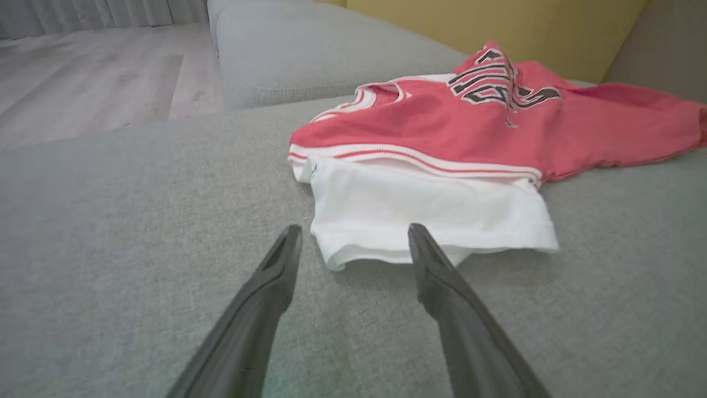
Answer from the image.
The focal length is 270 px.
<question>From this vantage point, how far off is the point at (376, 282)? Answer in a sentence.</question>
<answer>The point at (376, 282) sits 4.8 inches from the camera.</answer>
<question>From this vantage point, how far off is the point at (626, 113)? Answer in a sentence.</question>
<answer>The point at (626, 113) sits 11.2 inches from the camera.</answer>
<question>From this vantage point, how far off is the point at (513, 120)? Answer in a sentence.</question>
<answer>The point at (513, 120) sits 9.3 inches from the camera.</answer>
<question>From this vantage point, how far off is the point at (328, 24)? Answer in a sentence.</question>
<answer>The point at (328, 24) sits 27.5 inches from the camera.</answer>
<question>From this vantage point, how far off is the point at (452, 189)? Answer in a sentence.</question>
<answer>The point at (452, 189) sits 5.5 inches from the camera.</answer>
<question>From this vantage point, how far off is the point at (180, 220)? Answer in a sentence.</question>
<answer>The point at (180, 220) sits 5.7 inches from the camera.</answer>
